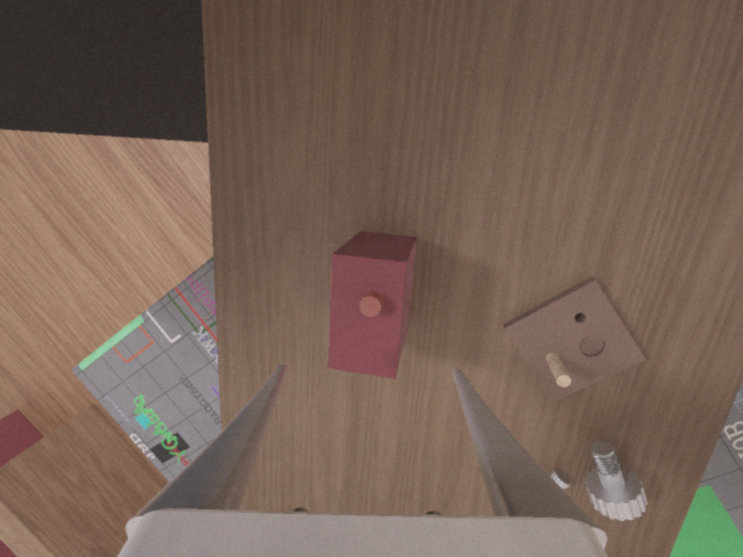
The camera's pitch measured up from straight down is 20°.
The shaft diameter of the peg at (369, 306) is 1.2 cm.
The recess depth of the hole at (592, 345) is 0.4 cm.
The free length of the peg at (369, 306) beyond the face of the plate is 0.9 cm.
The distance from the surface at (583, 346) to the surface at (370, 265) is 17.7 cm.
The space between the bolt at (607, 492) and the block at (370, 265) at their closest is 16.2 cm.
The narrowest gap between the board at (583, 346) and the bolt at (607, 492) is 4.2 cm.
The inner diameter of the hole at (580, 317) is 0.8 cm.
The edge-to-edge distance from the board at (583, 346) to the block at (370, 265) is 7.1 cm.
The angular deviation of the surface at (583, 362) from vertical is 89°.
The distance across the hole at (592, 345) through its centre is 1.7 cm.
